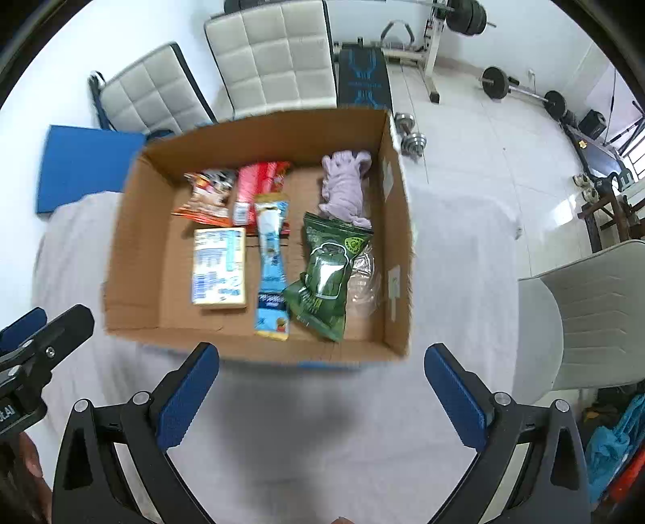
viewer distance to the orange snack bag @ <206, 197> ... 28.1 cm
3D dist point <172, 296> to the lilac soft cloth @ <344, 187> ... 27.7 cm
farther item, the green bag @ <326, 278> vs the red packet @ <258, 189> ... The red packet
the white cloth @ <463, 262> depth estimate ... 28.7 cm
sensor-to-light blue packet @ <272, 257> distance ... 27.5 cm
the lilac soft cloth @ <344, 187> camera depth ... 26.7 cm
